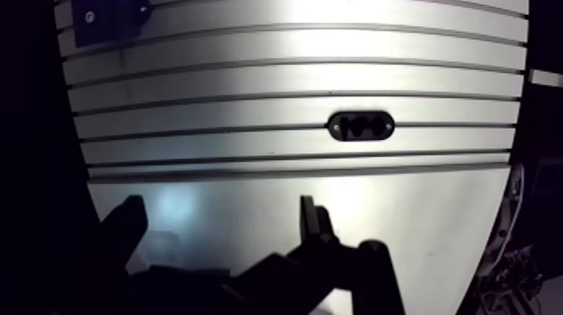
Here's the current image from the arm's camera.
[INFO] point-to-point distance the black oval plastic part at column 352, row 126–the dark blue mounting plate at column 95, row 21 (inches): 15.6
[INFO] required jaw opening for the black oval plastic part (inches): 1.7
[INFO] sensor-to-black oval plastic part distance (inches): 18.4
